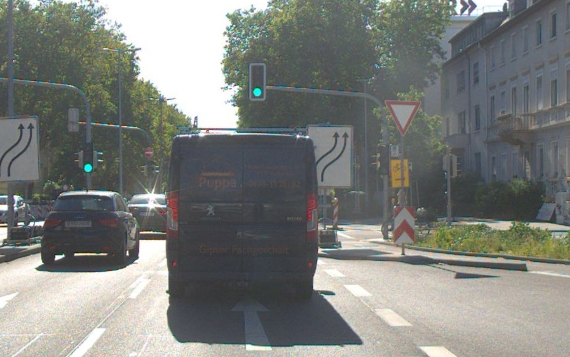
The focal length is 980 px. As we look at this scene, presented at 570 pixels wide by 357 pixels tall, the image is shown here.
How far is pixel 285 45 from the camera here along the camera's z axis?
3040 inches

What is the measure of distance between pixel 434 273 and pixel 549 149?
129ft

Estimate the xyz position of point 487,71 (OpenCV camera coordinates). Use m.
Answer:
(13.85, -6.97, 67.66)

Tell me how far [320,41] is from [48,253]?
58.0 metres

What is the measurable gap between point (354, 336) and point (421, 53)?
70538mm

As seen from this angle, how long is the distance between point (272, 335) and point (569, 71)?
1744 inches

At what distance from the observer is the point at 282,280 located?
41.1 feet

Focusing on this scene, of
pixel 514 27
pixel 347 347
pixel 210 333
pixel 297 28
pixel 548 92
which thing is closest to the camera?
pixel 347 347

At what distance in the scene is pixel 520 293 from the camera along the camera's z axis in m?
13.8

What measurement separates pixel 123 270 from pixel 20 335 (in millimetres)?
8236

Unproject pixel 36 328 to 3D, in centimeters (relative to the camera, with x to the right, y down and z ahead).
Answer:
(-271, 156, 1063)

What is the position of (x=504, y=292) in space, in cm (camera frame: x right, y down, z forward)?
(314, 155, 1415)

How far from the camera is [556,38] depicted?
2081 inches

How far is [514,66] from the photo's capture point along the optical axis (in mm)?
61041

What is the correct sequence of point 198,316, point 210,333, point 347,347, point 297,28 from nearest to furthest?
1. point 347,347
2. point 210,333
3. point 198,316
4. point 297,28

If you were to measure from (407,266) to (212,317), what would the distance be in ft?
25.4

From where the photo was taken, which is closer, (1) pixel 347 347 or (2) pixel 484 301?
(1) pixel 347 347

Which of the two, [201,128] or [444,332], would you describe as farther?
[201,128]

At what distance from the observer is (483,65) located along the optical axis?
6830cm

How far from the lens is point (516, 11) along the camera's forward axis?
64881 millimetres

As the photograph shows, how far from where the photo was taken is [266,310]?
486 inches

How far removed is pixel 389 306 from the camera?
1282 cm

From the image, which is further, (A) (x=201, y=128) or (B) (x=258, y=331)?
(A) (x=201, y=128)
